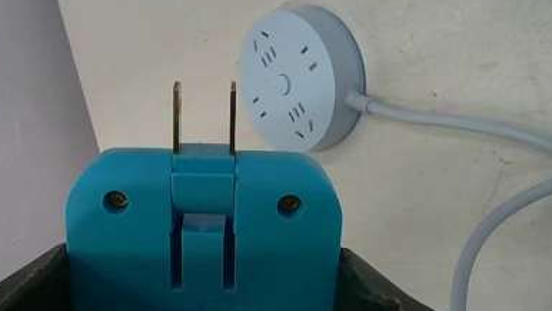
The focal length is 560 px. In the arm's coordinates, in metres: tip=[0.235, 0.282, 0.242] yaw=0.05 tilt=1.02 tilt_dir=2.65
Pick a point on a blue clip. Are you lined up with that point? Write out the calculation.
Blue clip: at (203, 247)
Spot straight below the gripper: (206, 261)
Error right in the picture ≈ 0.013 m
Error up in the picture ≈ 0.013 m
Picture right, in the arm's axes = (cos(yaw), sin(yaw)) = (cos(0.05), sin(0.05)) = (0.999, 0.050)
Picture up, in the arm's axes = (-sin(yaw), cos(yaw)) = (-0.050, 0.999)
Move = error right × picture right + error up × picture up = 0.013 × (0.999, 0.050) + 0.013 × (-0.050, 0.999) = (0.012, 0.014) m
Goal = tip + move = (0.235, 0.282) + (0.012, 0.014) = (0.247, 0.296) m
Distance to move = √(0.012² + 0.014²) = 0.018 m
Lined up (within 0.02 m)? 0.018 < 0.02, so yes
